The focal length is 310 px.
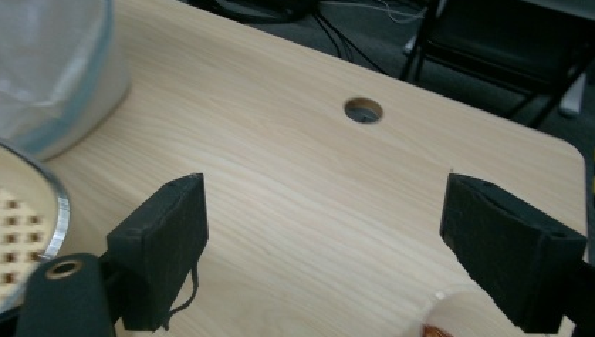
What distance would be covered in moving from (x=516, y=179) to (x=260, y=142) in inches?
11.04

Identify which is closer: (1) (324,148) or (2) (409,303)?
(2) (409,303)

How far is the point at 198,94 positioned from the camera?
38.5 centimetres

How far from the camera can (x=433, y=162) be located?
1.115 feet

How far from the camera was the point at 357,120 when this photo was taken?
0.385m

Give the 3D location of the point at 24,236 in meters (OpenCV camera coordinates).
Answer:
(-0.141, 0.035, 0.158)

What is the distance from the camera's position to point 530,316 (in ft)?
0.215

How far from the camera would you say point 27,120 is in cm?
26.2

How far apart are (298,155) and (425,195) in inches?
5.37

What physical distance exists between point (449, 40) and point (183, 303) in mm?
989

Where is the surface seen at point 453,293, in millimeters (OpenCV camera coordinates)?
(130, 104, 255)

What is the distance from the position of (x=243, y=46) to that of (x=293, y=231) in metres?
0.304

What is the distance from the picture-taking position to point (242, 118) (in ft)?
1.195

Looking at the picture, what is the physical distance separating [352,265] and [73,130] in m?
0.303

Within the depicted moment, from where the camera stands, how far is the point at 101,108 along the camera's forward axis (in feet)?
1.100

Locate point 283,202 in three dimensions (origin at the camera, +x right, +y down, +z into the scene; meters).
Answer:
(-0.014, 0.033, 0.298)

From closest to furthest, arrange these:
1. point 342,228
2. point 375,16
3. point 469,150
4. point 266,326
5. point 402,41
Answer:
point 266,326 → point 342,228 → point 469,150 → point 402,41 → point 375,16

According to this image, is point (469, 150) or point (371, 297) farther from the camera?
point (469, 150)

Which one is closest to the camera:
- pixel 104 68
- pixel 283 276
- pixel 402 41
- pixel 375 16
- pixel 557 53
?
pixel 283 276

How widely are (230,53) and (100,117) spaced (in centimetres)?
19.4

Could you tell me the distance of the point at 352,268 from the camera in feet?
0.865

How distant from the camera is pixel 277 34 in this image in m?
1.628

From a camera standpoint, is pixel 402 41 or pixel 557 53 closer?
pixel 557 53
